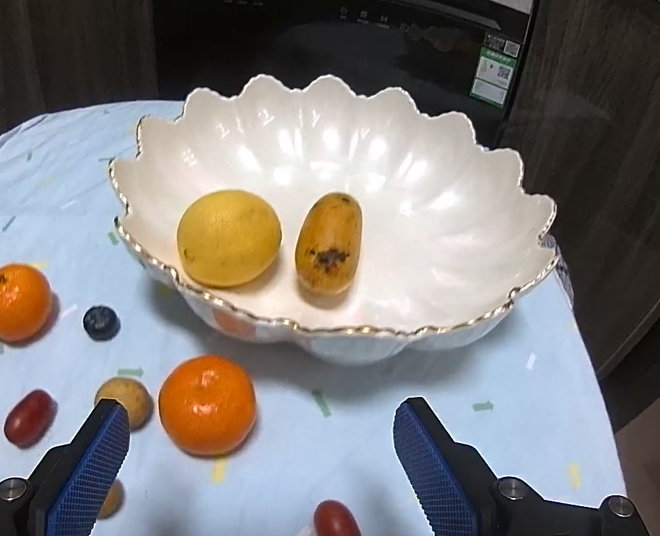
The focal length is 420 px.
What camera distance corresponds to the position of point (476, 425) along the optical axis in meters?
0.20

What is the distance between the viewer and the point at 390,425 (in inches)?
7.87

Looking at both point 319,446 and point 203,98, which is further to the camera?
point 203,98

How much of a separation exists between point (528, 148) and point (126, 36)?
2.203 feet

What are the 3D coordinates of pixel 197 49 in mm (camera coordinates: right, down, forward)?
(-203, -365, 601)

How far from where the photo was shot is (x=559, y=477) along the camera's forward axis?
183 mm

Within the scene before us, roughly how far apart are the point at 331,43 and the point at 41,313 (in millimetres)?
482

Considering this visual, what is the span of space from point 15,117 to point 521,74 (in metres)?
0.71

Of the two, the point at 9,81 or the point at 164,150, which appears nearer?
the point at 164,150

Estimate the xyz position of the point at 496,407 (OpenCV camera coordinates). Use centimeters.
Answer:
(9.6, 7.5, 21.3)

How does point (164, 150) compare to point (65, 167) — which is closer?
point (164, 150)

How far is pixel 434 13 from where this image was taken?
422mm

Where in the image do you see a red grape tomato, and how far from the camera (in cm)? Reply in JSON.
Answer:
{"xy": [338, 532], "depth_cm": 14.7}

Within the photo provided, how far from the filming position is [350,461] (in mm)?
183

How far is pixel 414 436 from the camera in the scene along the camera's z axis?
0.331 feet

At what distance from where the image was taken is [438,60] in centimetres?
45.7

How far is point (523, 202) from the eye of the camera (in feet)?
0.88

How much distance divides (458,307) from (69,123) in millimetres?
429

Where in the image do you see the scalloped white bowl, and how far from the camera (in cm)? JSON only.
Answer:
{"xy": [479, 203], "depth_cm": 30.3}
